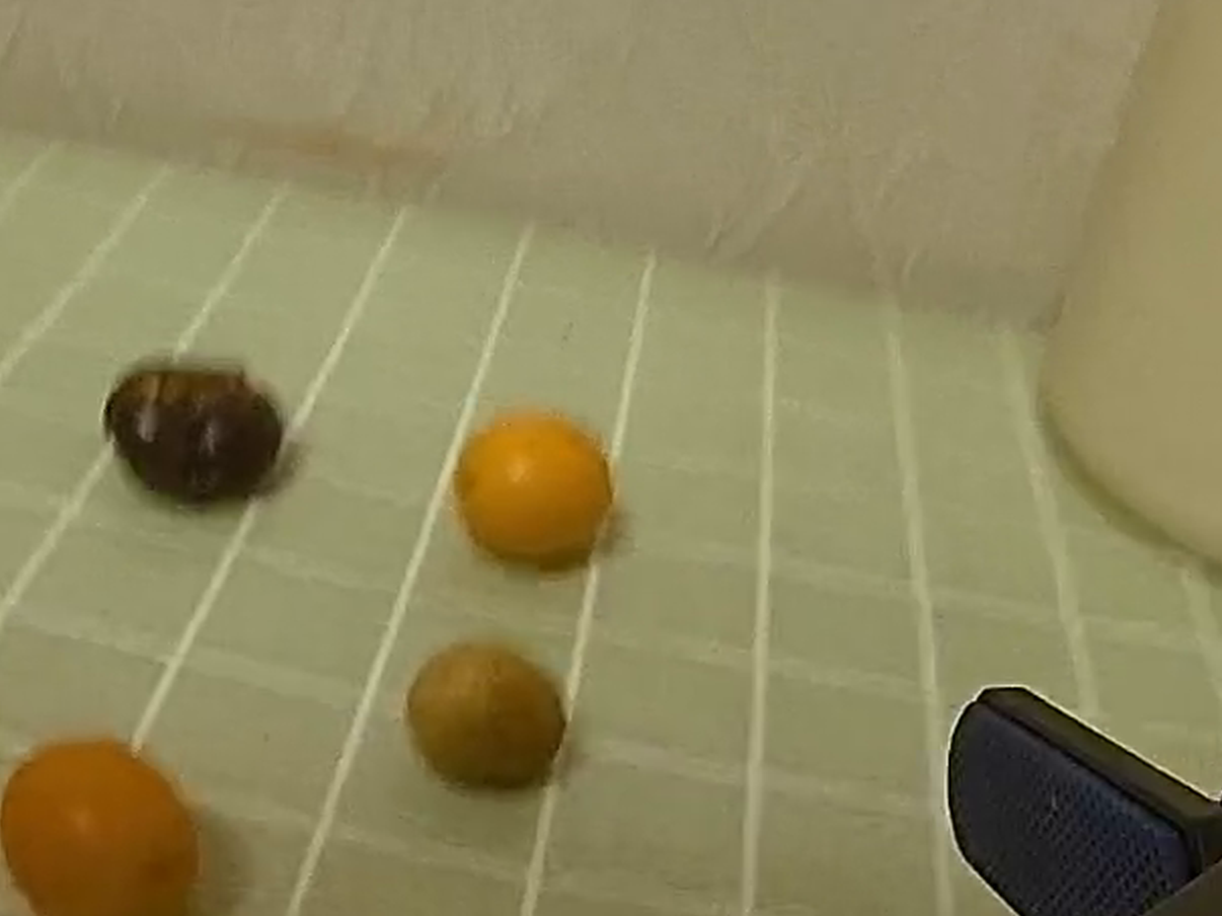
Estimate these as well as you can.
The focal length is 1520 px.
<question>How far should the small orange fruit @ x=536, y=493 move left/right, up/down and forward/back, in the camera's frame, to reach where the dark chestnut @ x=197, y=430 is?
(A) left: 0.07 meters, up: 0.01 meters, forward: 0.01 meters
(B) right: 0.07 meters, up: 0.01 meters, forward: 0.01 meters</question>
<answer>A</answer>
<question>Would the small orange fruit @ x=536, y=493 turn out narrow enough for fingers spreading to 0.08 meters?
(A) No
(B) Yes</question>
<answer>B</answer>
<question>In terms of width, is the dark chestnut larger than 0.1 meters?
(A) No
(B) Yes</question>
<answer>A</answer>
